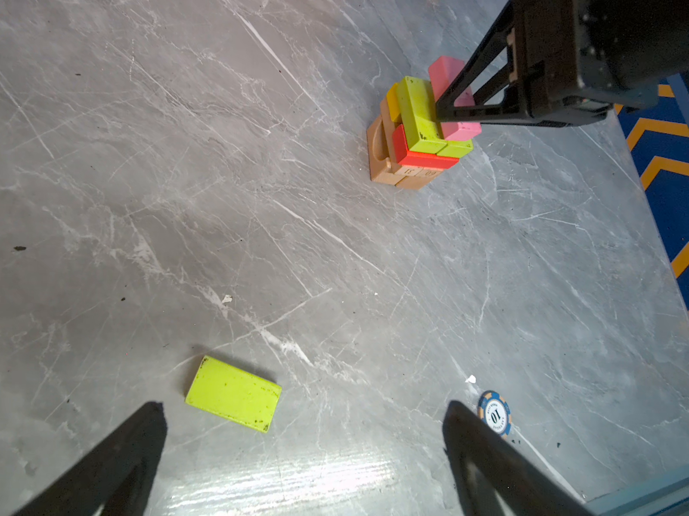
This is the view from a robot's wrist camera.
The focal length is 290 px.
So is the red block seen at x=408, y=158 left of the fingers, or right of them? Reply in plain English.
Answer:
To center on the red block seen at x=408, y=158, the arm must translate right.
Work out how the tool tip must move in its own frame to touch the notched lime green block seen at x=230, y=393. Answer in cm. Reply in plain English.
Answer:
Measured from the fingertips in the gripper frame, the notched lime green block seen at x=230, y=393 lies 4.9 centimetres to the left, 8.2 centimetres down and 7.7 centimetres forward.
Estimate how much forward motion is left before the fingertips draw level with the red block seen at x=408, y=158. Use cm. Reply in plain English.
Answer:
The forward offset of the red block seen at x=408, y=158 from the gripper's fingertips along the gripper's axis is 20.0 centimetres.
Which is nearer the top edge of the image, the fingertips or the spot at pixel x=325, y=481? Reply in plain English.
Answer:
The fingertips are closer to the top edge than the spot at pixel x=325, y=481.
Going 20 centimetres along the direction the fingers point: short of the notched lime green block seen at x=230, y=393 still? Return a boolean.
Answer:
False
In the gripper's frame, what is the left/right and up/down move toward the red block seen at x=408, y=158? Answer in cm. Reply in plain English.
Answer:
The sideways and vertical offset from the gripper's axis to the red block seen at x=408, y=158 is 9.4 centimetres to the right and 4.3 centimetres up.
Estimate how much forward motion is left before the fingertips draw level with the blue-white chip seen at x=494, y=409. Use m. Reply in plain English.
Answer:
Measured along the approach axis, the fingertips are short of the blue-white chip seen at x=494, y=409 by 0.126 metres.
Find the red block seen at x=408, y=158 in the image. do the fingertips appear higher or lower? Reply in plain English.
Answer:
The fingertips are lower in the image.
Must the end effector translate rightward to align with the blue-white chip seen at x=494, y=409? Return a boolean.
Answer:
True
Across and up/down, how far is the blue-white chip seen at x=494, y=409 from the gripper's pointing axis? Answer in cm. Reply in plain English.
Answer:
To line the gripper up with the blue-white chip seen at x=494, y=409 in its own frame, it should move 18.9 centimetres to the right and 16.9 centimetres down.
